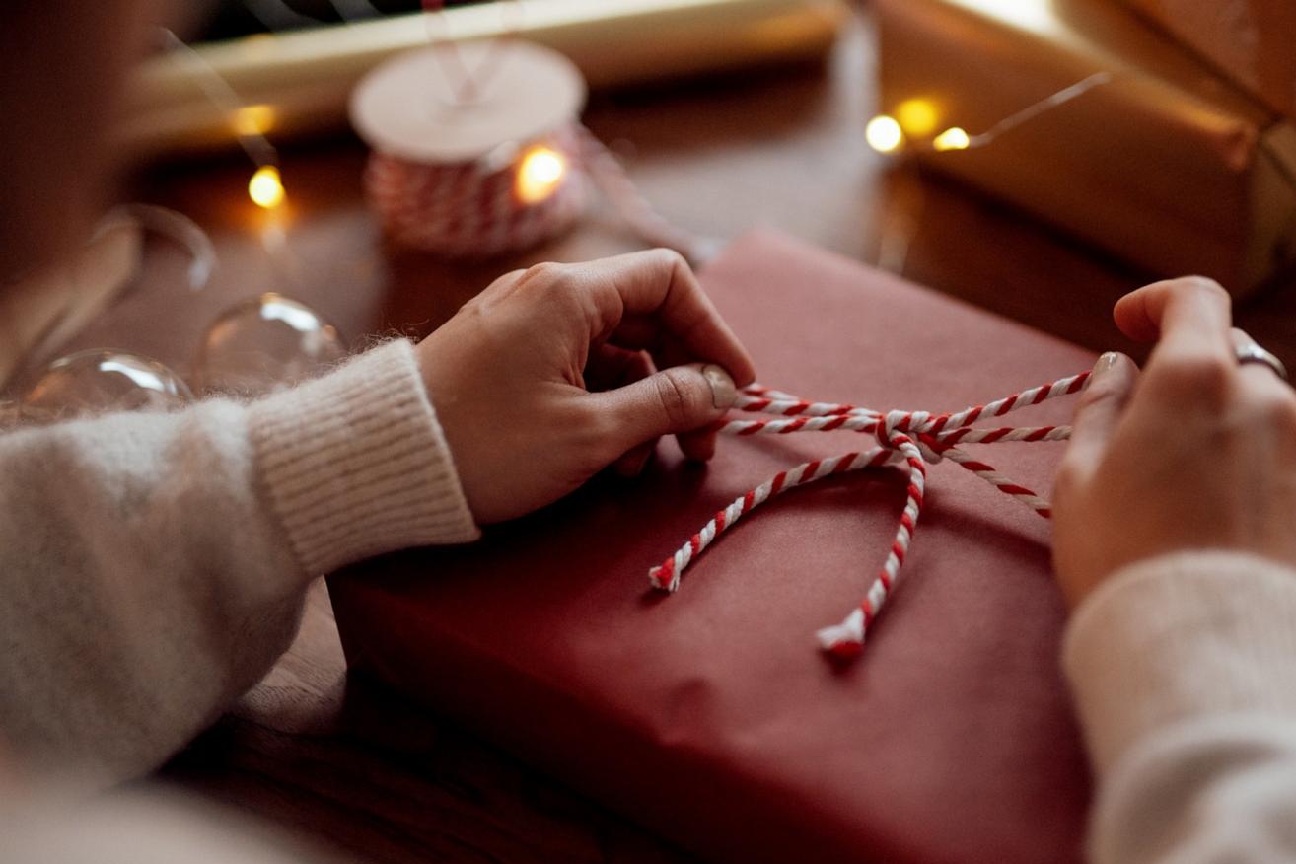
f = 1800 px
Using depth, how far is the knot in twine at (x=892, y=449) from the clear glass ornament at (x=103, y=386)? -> About 23.1 centimeters.
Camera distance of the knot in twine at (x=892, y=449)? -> About 47.4 centimeters.
